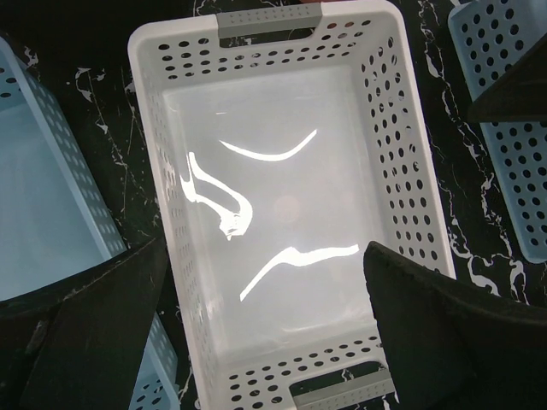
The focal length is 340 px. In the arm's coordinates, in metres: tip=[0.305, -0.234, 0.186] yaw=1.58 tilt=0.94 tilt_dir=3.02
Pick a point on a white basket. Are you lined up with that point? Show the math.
White basket: pixel (291, 161)
Spot straight below the gripper: (235, 237)
Gap right in the picture: about 0.053 m
Gap up in the picture: about 0.074 m
Picture right, in the arm's axes = (cos(yaw), sin(yaw)) = (cos(1.58), sin(1.58)) = (-0.009, 1.000)
Picture up, in the arm's axes = (-sin(yaw), cos(yaw)) = (-1.000, -0.009)
Move = gap right * picture right + gap up * picture up = 0.053 * (-0.009, 1.000) + 0.074 * (-1.000, -0.009) = (-0.074, 0.052) m
Goal = tip + move = (0.305, -0.234) + (-0.074, 0.052) = (0.231, -0.182) m
Distance to move = sqrt((-0.074)^2 + 0.052^2) = 0.090 m
Lined up (within 0.02 m)? 0.090 >= 0.02, so no
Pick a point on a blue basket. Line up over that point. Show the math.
Blue basket: pixel (492, 32)
Spot straight below the gripper: (235, 237)
Gap right in the picture: about 0.233 m
Gap up in the picture: about 0.193 m
Picture right, in the arm's axes = (cos(yaw), sin(yaw)) = (cos(1.58), sin(1.58)) = (-0.009, 1.000)
Picture up, in the arm's axes = (-sin(yaw), cos(yaw)) = (-1.000, -0.009)
Move = gap right * picture right + gap up * picture up = 0.233 * (-0.009, 1.000) + 0.193 * (-1.000, -0.009) = (-0.195, 0.231) m
Goal = tip + move = (0.305, -0.234) + (-0.195, 0.231) = (0.110, -0.003) m
Distance to move = sqrt((-0.195)^2 + 0.231^2) = 0.302 m
Already lined up (within 0.02 m)? 0.302 >= 0.02, so no
